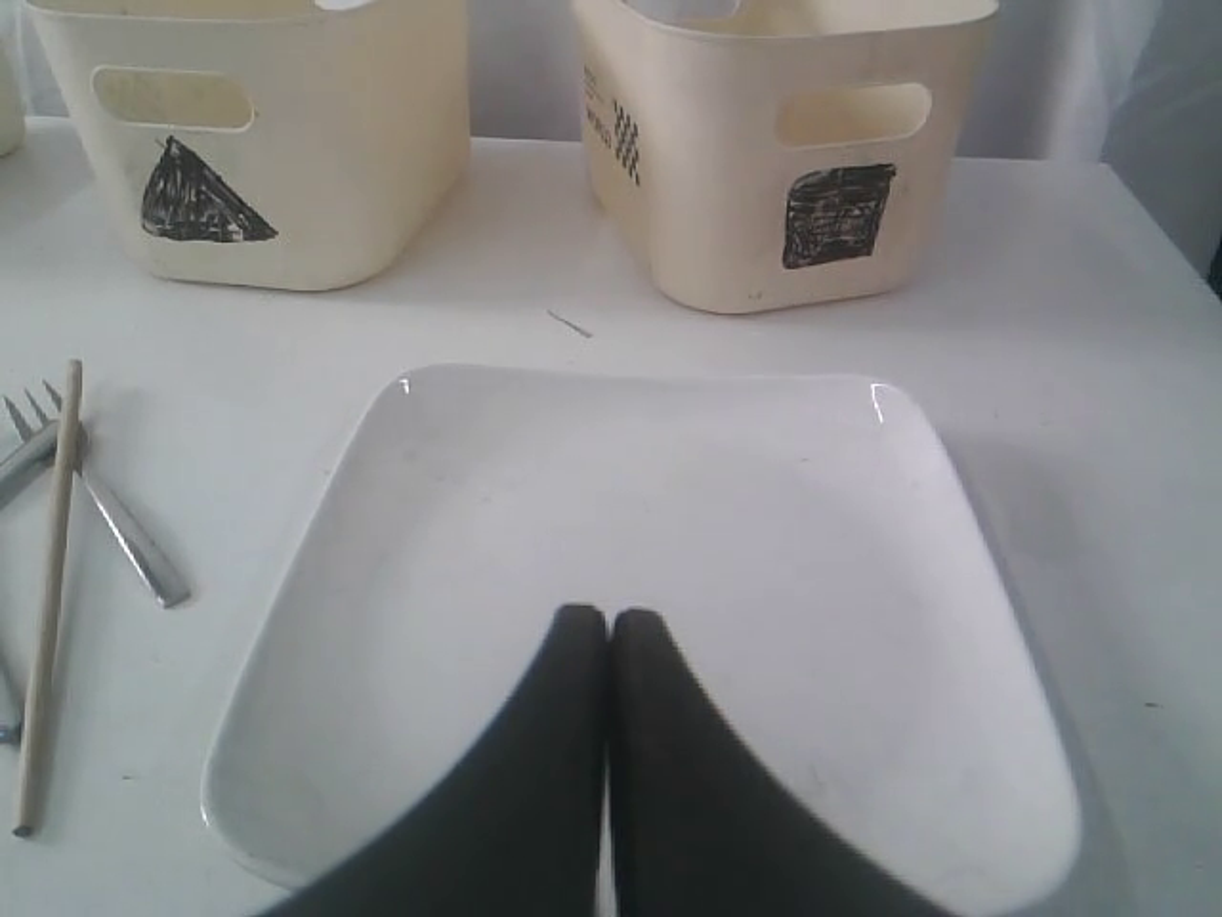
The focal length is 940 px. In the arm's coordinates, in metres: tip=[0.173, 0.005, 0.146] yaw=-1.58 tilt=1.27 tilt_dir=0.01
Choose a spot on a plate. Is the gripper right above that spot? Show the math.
Plate: pixel (762, 535)
Where the gripper would land: below the picture
Error right in the picture: about 0.056 m
Error up in the picture: about 0.192 m
Picture right, in the arm's axes = (cos(yaw), sin(yaw)) = (cos(-1.58), sin(-1.58)) = (-0.009, -1.000)
Picture up, in the arm's axes = (-sin(yaw), cos(yaw)) = (1.000, -0.009)
Move = error right * picture right + error up * picture up = 0.056 * (-0.009, -1.000) + 0.192 * (1.000, -0.009) = (0.191, -0.058) m
Target = tip + move = (0.173, 0.005) + (0.191, -0.058) = (0.364, -0.053) m
Distance to move = sqrt(0.191^2 + (-0.058)^2) = 0.200 m
Lined up (within 0.02 m)? 0.200 >= 0.02, so no
